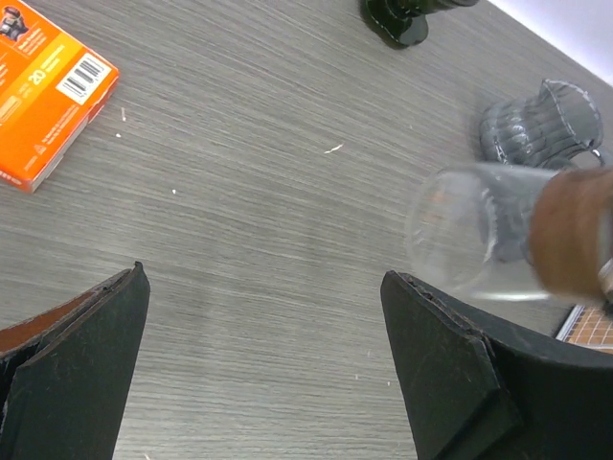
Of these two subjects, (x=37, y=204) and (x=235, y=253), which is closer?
(x=37, y=204)

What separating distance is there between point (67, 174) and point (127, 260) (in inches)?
2.75

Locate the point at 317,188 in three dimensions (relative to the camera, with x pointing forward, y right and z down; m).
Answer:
(0.371, 0.009, -0.037)

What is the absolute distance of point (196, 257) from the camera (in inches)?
11.80

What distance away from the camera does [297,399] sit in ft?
1.03

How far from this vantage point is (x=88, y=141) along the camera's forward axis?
0.912 ft

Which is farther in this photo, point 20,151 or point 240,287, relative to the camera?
point 240,287

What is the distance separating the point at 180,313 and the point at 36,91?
0.17m

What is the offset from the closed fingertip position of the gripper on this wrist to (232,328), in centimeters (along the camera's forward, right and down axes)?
(15.3, -4.1, 5.4)

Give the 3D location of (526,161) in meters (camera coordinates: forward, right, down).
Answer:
(0.474, 0.242, -0.076)

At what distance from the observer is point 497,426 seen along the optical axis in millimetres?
79

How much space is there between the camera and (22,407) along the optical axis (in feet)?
0.23

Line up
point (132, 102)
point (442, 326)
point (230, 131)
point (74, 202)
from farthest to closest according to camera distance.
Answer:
point (230, 131) > point (132, 102) > point (74, 202) > point (442, 326)

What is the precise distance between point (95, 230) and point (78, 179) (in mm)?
37

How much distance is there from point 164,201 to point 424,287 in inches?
8.79

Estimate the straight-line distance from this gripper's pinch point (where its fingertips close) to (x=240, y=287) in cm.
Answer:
16.9

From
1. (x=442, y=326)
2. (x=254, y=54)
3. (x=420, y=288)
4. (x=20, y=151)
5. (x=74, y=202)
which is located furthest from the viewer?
(x=254, y=54)

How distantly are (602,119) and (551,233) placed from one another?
651 millimetres

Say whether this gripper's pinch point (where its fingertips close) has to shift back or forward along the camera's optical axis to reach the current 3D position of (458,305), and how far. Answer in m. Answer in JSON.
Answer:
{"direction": "back", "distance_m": 0.039}

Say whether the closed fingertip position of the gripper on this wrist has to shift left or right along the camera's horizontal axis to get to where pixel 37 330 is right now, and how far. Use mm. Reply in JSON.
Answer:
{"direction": "left", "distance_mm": 45}

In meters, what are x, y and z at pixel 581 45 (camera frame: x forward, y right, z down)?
(0.696, 0.442, -0.297)

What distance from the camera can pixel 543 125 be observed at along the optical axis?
45.1 centimetres

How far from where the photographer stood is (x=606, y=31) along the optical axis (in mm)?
670

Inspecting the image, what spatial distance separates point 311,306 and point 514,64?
0.49 m

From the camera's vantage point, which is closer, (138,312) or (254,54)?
(138,312)

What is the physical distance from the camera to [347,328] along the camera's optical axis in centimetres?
35.3

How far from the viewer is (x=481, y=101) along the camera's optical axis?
21.11 inches
